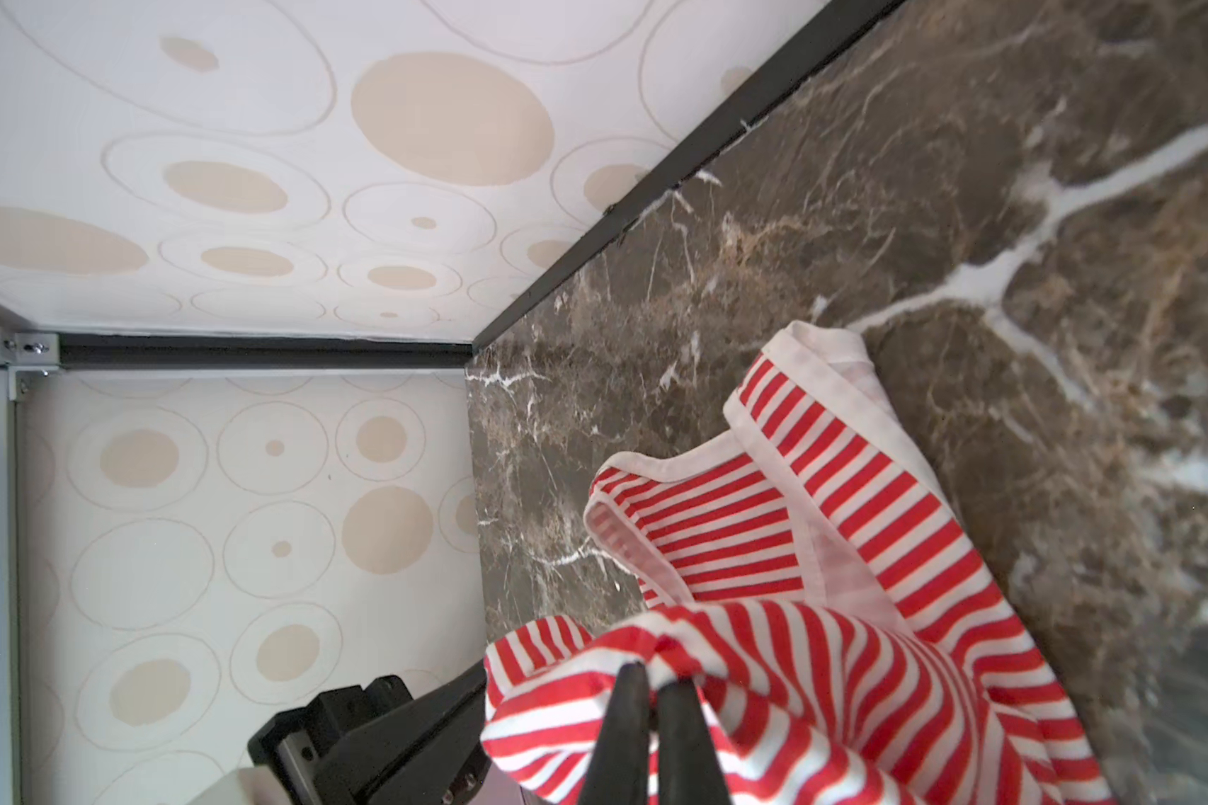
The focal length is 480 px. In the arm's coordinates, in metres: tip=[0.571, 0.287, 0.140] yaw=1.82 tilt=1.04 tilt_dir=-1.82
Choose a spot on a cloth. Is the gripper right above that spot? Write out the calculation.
Cloth: at (889, 713)
Where the gripper would land: (908, 578)
Error right in the image ≈ 0.015 m, ignoring height (the point only appears left of the landing spot because of the viewpoint)
Error up in the image ≈ -0.019 m
Image right, in the arm's axes = (cos(yaw), sin(yaw)) = (cos(1.82), sin(1.82)) = (-0.247, 0.969)
Image up, in the arm's axes = (-sin(yaw), cos(yaw)) = (-0.969, -0.247)
Move = error right * image right + error up * image up = 0.015 * (-0.247, 0.969) + (-0.019) * (-0.969, -0.247) = (0.015, 0.019) m
Goal = tip + move = (0.571, 0.287) + (0.015, 0.019) = (0.586, 0.306) m
Length of the move = sqrt(0.015^2 + 0.019^2) = 0.024 m
Lined up (within 0.02 m)? 0.024 >= 0.02, so no
